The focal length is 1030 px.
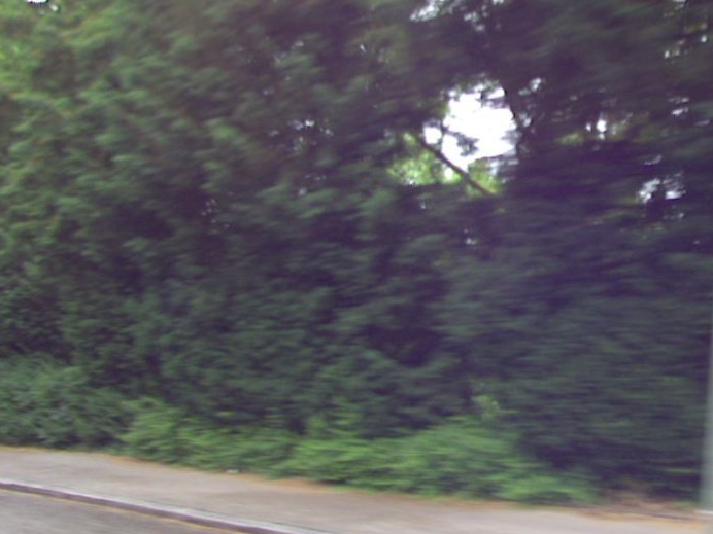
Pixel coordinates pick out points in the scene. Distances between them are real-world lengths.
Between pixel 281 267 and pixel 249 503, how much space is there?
3124mm

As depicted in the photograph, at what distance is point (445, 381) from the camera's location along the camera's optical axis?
1141 centimetres

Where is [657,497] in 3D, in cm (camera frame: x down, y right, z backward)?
(208, 280, -918)

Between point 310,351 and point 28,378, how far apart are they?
873 centimetres

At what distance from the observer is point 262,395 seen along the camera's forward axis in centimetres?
1354

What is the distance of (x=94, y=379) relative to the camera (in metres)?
17.9

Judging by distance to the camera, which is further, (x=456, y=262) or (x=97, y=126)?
(x=97, y=126)

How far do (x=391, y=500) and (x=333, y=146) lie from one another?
4283mm

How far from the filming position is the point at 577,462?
31.8ft

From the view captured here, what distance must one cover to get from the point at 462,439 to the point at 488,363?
2395 millimetres

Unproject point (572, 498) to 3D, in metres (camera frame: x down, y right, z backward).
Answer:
(2.19, 2.10, -9.74)

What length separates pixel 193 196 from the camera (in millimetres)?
13903

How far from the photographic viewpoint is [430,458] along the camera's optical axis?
11.1 metres

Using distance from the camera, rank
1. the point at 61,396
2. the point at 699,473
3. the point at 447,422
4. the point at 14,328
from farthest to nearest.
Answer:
the point at 14,328, the point at 61,396, the point at 447,422, the point at 699,473

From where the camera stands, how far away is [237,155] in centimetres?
1223

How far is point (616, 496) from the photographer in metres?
9.41

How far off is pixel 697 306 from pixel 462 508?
314 cm

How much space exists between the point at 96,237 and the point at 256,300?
9.70ft

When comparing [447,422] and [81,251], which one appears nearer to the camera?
[447,422]

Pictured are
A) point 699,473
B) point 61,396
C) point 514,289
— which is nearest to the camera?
point 699,473

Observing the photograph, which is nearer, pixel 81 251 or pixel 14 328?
pixel 81 251

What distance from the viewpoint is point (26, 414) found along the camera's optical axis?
18980mm

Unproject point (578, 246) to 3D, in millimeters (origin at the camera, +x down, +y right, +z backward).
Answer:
(-201, 2086, -9530)
